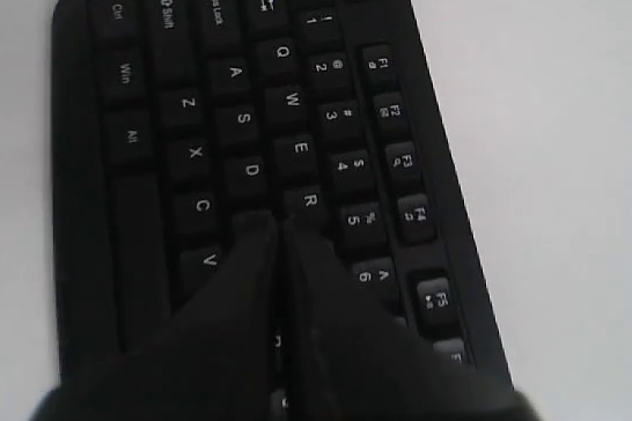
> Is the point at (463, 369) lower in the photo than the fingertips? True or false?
True.
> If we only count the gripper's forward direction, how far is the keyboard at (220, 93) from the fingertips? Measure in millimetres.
Something like 99 millimetres.
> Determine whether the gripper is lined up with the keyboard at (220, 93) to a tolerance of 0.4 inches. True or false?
False
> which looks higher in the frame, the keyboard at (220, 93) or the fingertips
In the frame, the keyboard at (220, 93) appears higher than the fingertips.
